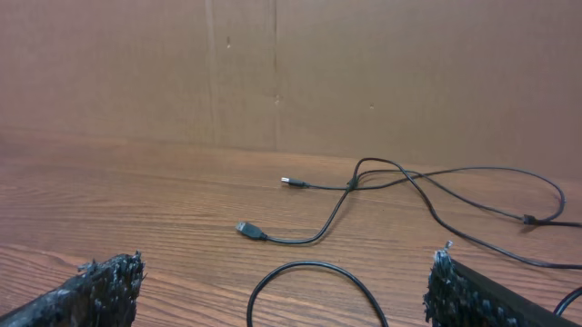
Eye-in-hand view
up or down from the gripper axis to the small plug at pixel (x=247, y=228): down
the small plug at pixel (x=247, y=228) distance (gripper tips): 12.3 inches
